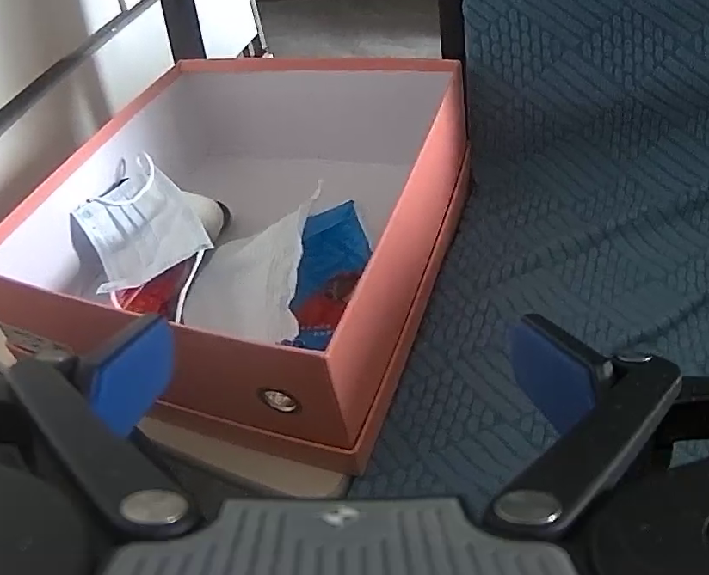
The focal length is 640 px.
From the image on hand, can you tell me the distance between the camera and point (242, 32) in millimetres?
1095

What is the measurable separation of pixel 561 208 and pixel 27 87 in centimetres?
59.7

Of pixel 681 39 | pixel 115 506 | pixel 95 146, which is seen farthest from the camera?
pixel 95 146

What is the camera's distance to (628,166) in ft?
1.762

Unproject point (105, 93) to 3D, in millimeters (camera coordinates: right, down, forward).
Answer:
(-332, -249, 775)

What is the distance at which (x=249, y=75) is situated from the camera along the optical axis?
617 mm

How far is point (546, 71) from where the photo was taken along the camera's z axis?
51.2 centimetres

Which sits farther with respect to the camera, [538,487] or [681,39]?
[681,39]

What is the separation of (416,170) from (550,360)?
32.7 centimetres

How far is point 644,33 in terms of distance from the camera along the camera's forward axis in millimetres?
462

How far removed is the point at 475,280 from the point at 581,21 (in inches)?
9.17

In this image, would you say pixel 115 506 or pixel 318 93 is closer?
pixel 115 506

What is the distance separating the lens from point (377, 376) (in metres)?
0.408

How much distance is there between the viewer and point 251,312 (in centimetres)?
43.1

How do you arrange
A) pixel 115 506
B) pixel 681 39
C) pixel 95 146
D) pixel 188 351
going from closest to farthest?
pixel 115 506 → pixel 188 351 → pixel 681 39 → pixel 95 146

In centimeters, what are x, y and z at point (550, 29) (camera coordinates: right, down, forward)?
(16.6, -21.1, 48.7)

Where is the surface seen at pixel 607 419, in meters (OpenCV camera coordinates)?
(0.032, 0.018, 0.078)

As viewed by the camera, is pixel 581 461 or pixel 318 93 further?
pixel 318 93

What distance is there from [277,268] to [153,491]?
1.265ft

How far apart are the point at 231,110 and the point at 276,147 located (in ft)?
0.206

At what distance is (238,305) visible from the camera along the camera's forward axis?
44.1 centimetres

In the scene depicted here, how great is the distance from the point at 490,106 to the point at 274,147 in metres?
0.243

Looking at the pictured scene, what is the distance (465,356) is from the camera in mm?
462
